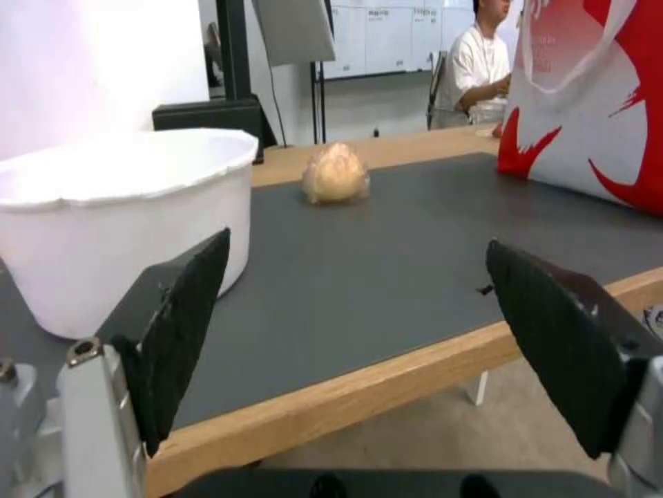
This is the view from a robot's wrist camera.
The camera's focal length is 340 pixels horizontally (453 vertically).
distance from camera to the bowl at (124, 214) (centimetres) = 23.0
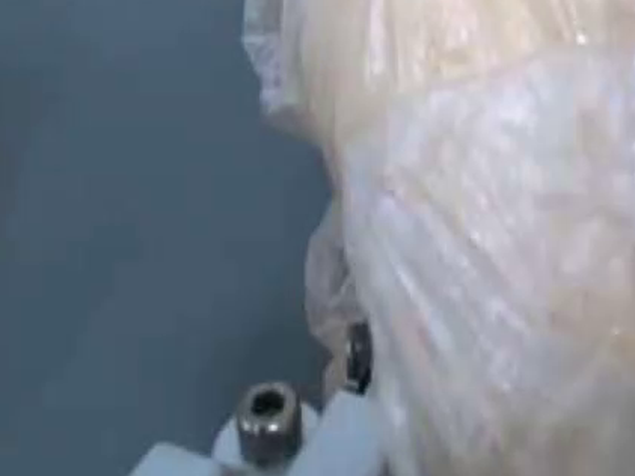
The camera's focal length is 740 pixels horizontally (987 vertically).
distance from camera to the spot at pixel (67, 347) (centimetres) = 25.8
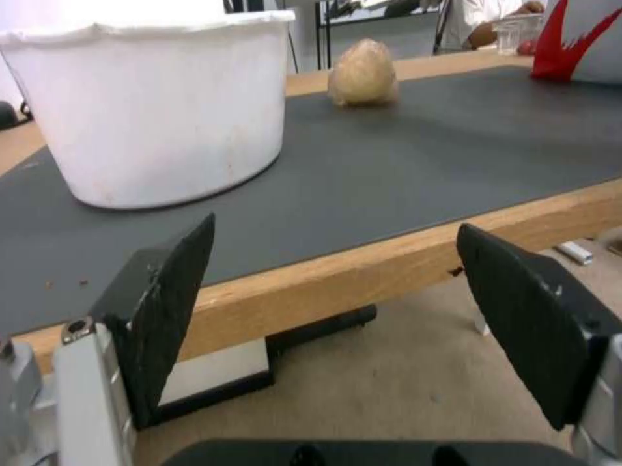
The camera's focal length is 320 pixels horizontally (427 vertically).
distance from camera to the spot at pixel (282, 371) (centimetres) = 112.9
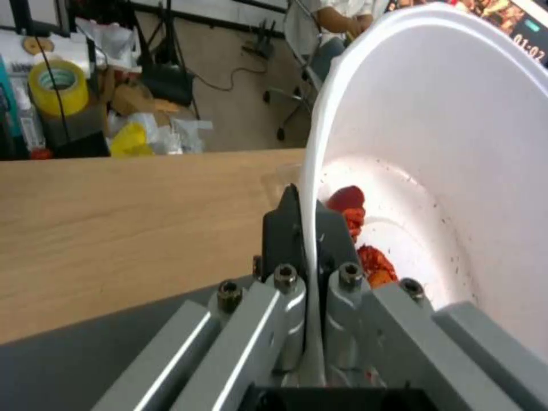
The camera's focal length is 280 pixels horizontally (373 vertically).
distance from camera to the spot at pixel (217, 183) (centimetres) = 65.4
